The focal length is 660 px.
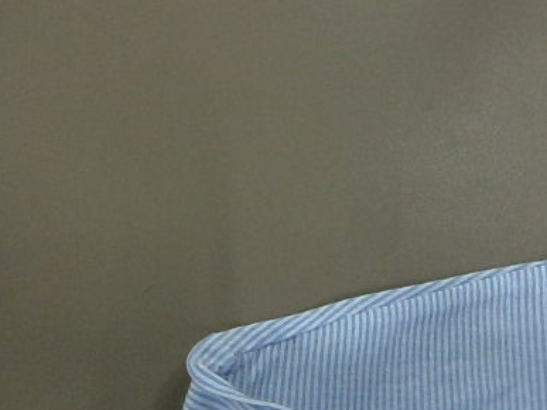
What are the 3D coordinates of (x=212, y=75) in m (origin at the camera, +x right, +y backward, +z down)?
(-0.024, -0.261, -0.052)

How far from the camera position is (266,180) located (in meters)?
0.249

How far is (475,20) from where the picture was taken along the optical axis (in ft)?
0.936

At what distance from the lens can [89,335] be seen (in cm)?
22.3

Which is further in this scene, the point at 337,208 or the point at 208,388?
the point at 337,208

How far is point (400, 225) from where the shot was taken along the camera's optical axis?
9.83 inches

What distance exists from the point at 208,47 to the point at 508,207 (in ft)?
0.439

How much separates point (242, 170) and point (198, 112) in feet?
0.097

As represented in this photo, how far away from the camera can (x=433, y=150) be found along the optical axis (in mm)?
262

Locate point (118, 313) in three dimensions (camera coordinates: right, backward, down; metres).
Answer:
(-0.053, -0.226, 0.037)

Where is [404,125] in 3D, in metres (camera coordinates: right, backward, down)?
(0.052, -0.264, -0.032)

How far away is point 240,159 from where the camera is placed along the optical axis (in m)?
0.251

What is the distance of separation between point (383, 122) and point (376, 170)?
2.1cm

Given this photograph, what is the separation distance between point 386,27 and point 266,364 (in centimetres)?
14.9

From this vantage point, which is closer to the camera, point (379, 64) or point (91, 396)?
point (91, 396)

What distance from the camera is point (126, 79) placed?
0.256m

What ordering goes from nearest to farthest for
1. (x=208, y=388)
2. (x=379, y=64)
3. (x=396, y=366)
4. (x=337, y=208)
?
(x=208, y=388) → (x=396, y=366) → (x=337, y=208) → (x=379, y=64)

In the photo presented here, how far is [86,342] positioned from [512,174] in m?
0.172

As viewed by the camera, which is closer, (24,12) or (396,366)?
(396,366)

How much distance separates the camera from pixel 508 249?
0.252 m

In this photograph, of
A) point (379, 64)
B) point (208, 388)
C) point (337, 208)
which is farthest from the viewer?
point (379, 64)

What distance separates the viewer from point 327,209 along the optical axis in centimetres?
24.8

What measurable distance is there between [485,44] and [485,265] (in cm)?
9.7
